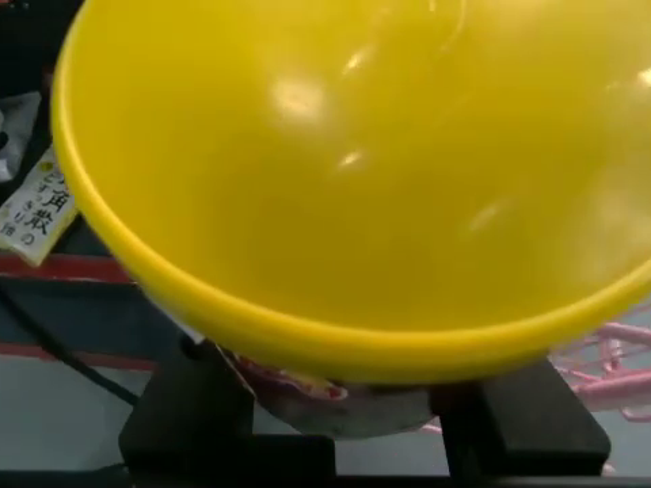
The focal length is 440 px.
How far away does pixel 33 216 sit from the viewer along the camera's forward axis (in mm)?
613

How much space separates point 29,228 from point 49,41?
0.291m

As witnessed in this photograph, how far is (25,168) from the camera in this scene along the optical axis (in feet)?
2.274

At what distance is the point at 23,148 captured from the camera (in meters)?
0.708

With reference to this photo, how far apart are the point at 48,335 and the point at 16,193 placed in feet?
1.623

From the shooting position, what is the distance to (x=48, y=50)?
2.184 feet

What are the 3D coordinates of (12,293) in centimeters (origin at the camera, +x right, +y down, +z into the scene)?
(-77.1, 12.2, 104.8)

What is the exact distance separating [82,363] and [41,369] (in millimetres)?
136

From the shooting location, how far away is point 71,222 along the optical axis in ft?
2.055

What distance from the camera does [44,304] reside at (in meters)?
1.027

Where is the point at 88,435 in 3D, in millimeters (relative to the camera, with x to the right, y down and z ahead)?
(-533, 433, 966)

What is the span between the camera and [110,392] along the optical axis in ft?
3.280

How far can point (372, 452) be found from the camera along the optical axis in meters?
0.948
